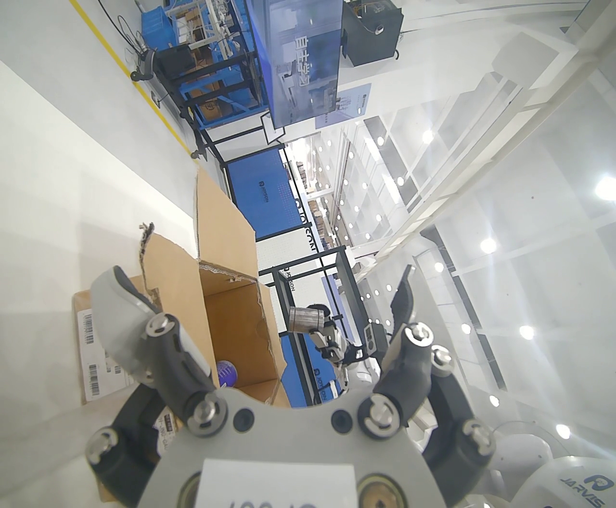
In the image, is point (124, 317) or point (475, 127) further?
point (475, 127)

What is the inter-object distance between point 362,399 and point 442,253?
5.75 meters

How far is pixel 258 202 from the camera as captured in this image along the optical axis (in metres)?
3.53

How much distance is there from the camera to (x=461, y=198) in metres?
4.50

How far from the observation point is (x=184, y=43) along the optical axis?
2.04 meters

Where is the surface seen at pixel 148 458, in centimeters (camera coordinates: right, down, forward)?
(-4.6, 6.3, 6.7)

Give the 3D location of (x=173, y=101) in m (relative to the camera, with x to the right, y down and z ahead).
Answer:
(-1.208, -1.568, 2.219)

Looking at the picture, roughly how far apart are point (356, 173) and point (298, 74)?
11.265 feet

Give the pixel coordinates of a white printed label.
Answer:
[96, 347]

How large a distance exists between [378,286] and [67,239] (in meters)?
6.04

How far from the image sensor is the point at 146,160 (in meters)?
1.66

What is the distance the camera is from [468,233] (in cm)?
435.0

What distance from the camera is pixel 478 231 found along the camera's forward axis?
4202 millimetres

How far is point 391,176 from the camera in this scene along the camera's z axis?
489.1 centimetres

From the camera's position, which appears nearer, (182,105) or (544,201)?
(182,105)

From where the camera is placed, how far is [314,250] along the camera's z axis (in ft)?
10.85

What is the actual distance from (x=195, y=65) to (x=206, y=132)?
1134 mm
